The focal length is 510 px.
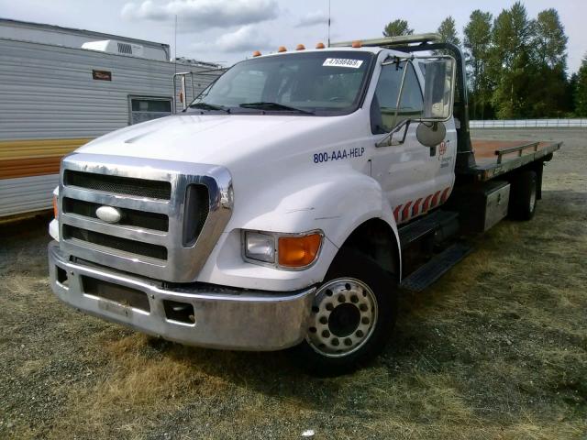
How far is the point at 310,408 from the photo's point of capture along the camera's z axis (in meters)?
3.05

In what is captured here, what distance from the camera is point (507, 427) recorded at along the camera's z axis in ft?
9.37

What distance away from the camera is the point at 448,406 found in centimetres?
304

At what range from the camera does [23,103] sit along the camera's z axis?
23.6 ft

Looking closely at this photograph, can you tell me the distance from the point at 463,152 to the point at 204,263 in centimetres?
400

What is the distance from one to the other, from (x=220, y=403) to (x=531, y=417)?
1846mm

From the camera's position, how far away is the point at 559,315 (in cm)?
441

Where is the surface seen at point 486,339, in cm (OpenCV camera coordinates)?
(151, 93, 394)

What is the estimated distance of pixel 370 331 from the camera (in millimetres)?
3398

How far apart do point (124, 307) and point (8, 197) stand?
512 centimetres

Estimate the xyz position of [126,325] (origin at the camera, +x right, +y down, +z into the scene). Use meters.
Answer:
(-1.02, 0.65, 3.08)

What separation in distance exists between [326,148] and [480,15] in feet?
264

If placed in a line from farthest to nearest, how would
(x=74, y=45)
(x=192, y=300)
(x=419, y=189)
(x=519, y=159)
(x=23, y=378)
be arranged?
(x=74, y=45) → (x=519, y=159) → (x=419, y=189) → (x=23, y=378) → (x=192, y=300)

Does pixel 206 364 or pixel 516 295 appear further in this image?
pixel 516 295

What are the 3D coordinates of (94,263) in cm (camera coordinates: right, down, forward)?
(-127, 28, 324)

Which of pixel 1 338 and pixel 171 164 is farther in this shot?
pixel 1 338

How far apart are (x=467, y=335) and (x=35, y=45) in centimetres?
698

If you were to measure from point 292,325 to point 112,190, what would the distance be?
1368 mm

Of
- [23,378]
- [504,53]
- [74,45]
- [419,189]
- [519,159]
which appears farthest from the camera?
[504,53]

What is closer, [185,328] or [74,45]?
[185,328]

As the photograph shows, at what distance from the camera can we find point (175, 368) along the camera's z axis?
3477mm

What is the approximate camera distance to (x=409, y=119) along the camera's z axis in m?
4.02

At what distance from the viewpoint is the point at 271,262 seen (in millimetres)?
2791
